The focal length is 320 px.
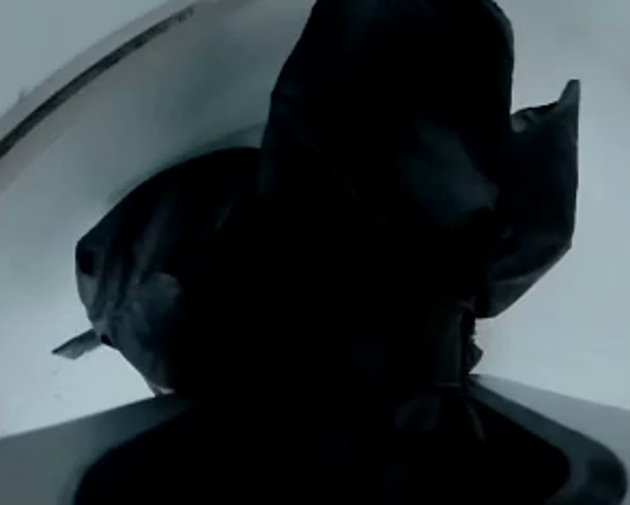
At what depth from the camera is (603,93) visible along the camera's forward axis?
17.5 cm

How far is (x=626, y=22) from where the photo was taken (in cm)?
17.3

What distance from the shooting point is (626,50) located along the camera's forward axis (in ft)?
0.60

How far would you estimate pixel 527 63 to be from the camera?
0.18 meters

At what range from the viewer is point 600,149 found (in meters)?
0.16
